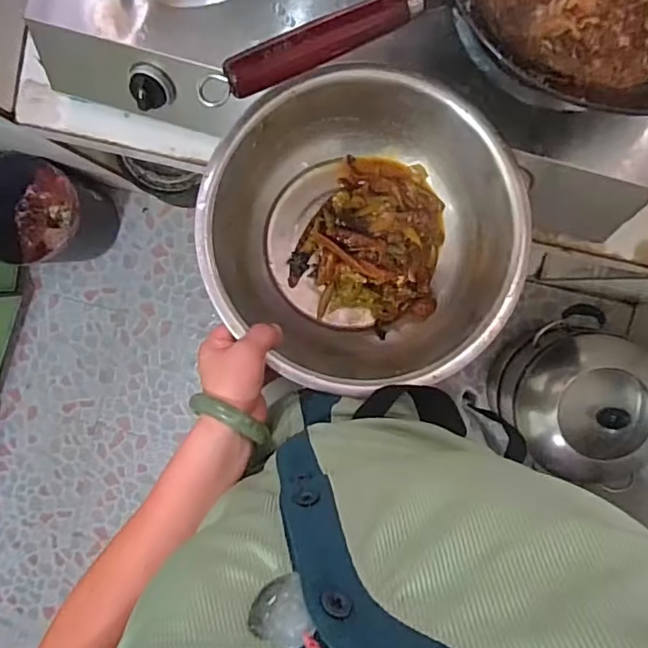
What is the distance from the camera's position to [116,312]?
1.308 m

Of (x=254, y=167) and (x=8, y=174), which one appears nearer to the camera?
(x=254, y=167)

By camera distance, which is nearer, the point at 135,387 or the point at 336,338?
the point at 336,338

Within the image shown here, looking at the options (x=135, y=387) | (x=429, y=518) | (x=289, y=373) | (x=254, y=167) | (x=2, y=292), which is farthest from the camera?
(x=135, y=387)

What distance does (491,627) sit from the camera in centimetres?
20.0

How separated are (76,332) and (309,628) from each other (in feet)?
4.079

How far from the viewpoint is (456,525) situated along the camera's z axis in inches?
9.25

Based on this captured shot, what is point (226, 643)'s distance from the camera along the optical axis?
0.217m

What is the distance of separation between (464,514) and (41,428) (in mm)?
1307

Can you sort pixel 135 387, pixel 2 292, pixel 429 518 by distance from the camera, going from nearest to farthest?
pixel 429 518, pixel 2 292, pixel 135 387

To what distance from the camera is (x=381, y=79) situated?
485 millimetres

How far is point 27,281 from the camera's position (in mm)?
1248

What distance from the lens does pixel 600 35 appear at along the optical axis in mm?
491

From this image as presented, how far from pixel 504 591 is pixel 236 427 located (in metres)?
0.248

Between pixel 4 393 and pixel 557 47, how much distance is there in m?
1.286

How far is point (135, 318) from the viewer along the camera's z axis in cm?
130.8

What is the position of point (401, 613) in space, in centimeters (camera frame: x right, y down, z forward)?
(2.9, 11.1, 21.2)

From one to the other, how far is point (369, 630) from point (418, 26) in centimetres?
59.3

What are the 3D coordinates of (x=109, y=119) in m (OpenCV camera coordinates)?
(-0.284, -0.270, 0.705)

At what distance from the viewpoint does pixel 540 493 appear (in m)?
0.261

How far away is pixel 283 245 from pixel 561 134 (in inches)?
13.29

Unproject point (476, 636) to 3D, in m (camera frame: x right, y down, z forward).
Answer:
(0.054, 0.112, 0.199)

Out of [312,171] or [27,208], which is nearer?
[312,171]
